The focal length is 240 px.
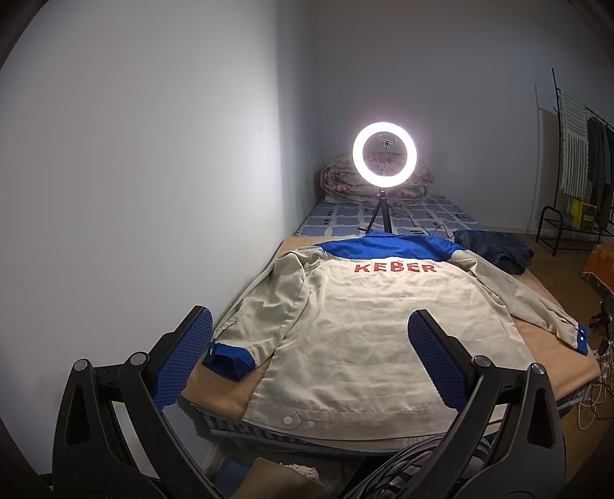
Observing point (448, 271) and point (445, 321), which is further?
point (448, 271)

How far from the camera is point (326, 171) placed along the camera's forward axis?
1.40m

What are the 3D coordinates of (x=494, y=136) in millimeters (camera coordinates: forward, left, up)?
(1335, -1544, 881)

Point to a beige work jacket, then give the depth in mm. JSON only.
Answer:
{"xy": [368, 330], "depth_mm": 447}

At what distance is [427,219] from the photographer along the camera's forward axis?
3.715 ft

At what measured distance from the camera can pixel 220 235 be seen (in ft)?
1.71

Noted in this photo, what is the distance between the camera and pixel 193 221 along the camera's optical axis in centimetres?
42.4

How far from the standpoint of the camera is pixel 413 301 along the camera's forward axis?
516 mm

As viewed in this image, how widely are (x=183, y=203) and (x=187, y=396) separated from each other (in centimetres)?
36.5

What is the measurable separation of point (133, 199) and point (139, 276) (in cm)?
11.7

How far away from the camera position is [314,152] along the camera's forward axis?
1.43 meters

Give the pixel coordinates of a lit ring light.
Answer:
[385,154]

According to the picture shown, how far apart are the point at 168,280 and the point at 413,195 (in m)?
1.39

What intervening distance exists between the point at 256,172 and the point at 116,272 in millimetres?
506

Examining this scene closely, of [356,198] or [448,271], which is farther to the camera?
[356,198]

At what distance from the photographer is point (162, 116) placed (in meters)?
0.29

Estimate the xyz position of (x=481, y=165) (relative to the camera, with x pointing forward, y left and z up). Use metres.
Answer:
(1.470, -1.427, 0.635)

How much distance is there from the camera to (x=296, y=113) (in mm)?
1021

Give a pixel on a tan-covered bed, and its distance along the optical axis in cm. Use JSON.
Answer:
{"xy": [223, 388], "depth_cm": 36.1}
